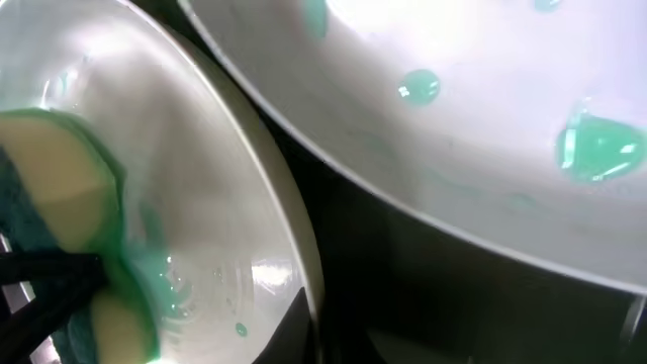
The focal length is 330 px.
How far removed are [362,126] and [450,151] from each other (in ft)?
0.066

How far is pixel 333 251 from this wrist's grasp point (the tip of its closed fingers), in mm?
15

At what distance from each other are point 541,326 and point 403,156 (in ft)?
0.167

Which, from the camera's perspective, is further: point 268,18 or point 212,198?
point 212,198

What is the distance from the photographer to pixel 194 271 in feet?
0.423

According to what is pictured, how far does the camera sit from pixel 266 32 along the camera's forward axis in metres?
0.075

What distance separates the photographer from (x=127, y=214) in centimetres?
13.8

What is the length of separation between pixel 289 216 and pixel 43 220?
0.352 feet

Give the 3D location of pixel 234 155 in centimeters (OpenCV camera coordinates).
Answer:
(-2.8, -0.8, 10.6)

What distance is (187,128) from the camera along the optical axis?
11.3 centimetres

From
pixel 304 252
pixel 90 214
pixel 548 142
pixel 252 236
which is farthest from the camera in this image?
pixel 90 214

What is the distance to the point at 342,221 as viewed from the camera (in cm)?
9.6

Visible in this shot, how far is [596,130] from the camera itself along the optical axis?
0.060 meters

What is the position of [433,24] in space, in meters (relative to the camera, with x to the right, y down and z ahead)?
(0.023, -0.032, 0.067)

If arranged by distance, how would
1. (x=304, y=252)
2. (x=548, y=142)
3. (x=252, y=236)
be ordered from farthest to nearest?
(x=252, y=236)
(x=304, y=252)
(x=548, y=142)

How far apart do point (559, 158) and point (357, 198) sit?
0.047 meters

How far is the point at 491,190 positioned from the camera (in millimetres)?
69

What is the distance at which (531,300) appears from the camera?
0.075 metres

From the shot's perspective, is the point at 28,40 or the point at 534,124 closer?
the point at 534,124

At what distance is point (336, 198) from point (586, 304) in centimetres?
6.2

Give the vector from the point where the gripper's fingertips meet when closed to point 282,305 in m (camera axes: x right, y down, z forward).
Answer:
(-0.013, 0.008, 0.016)

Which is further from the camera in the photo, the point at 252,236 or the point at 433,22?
the point at 252,236

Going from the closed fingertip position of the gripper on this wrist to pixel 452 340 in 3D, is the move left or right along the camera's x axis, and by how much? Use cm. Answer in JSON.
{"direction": "right", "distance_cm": 3.5}

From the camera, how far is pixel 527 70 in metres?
0.063

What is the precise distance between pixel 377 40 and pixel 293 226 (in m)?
0.049

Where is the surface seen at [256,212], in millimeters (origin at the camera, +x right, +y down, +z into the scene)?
(-21, 10, 107)

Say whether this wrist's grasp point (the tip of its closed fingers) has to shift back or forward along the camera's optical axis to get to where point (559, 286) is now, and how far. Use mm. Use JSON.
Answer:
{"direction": "back", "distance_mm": 23}
